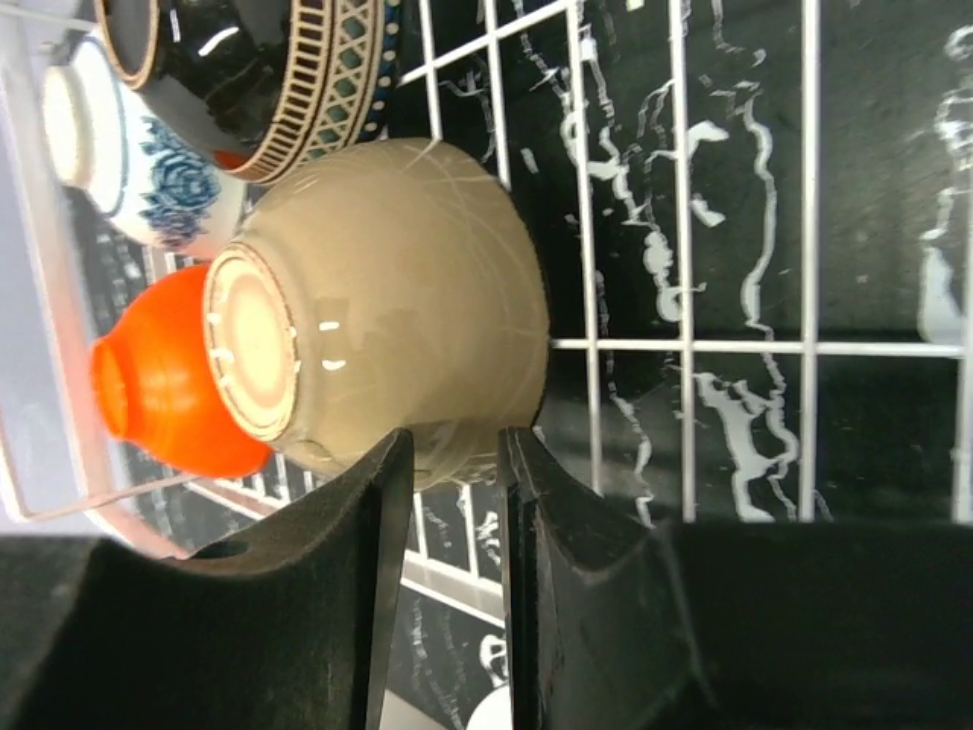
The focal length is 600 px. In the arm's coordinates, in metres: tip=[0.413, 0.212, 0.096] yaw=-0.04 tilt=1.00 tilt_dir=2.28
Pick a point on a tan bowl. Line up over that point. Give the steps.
Tan bowl: pixel (411, 304)
Where the gripper would land: (479, 430)
Gap right in the picture ≈ -0.008 m
Gap up in the picture ≈ 0.034 m
Picture right, in the arm's axes = (cos(yaw), sin(yaw)) = (cos(-0.04), sin(-0.04)) = (0.999, -0.040)
Picture up, in the arm's axes = (-sin(yaw), cos(yaw)) = (0.040, 0.999)
Move = gap right · picture right + gap up · picture up = -0.008 · (0.999, -0.040) + 0.034 · (0.040, 0.999) = (-0.007, 0.034) m
New position = tip + move = (0.413, 0.212) + (-0.007, 0.034) = (0.406, 0.246) m
Distance to move = √((-0.007)² + 0.034²) = 0.035 m
Lined up to begin with (within 0.02 m)? 0.035 ≥ 0.02, so no
